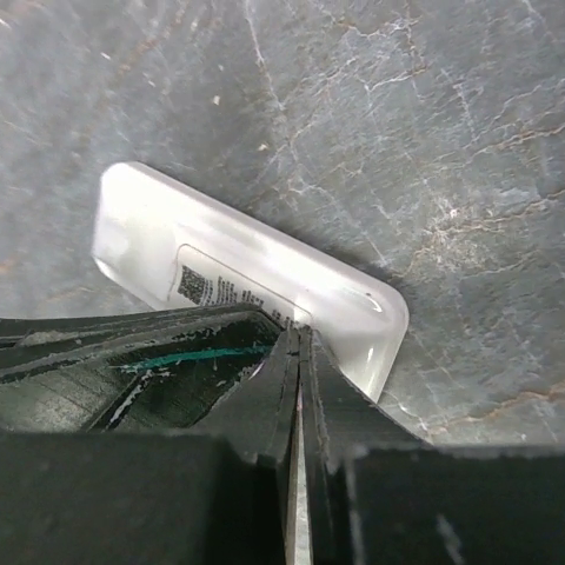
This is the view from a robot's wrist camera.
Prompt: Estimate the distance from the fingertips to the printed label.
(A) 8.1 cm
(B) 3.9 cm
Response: B

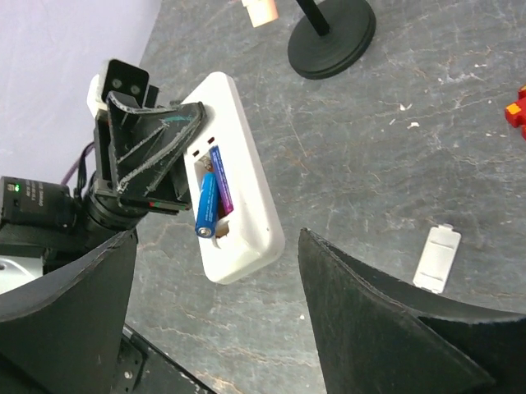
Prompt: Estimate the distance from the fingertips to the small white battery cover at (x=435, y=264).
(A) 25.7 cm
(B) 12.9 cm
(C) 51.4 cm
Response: A

